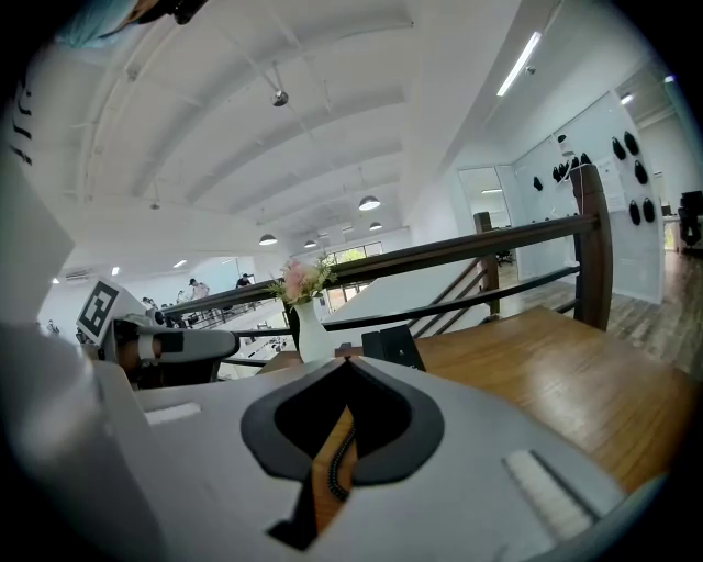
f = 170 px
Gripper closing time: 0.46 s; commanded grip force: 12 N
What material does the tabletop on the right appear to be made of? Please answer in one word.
Wood
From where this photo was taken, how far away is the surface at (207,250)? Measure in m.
4.26 m
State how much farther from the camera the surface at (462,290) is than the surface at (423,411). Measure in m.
1.78 m
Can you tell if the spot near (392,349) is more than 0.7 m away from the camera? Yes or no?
no
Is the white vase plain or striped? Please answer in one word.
Plain
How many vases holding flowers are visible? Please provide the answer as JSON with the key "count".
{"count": 1}
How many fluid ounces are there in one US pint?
16 fluid ounces
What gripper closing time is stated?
0.46 s
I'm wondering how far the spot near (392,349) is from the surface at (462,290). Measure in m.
1.88 m
